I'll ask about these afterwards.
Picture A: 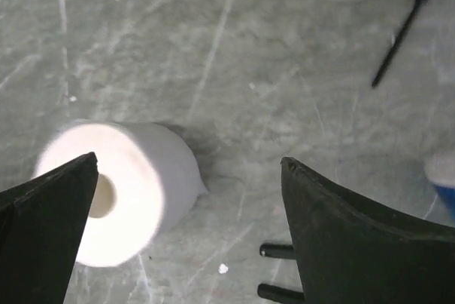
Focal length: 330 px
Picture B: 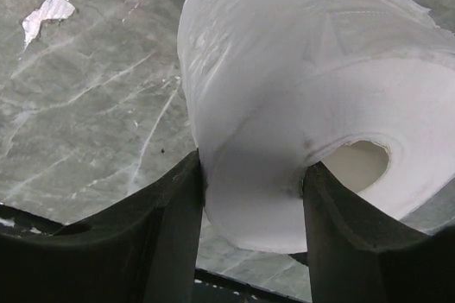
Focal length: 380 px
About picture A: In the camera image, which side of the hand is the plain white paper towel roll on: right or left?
left

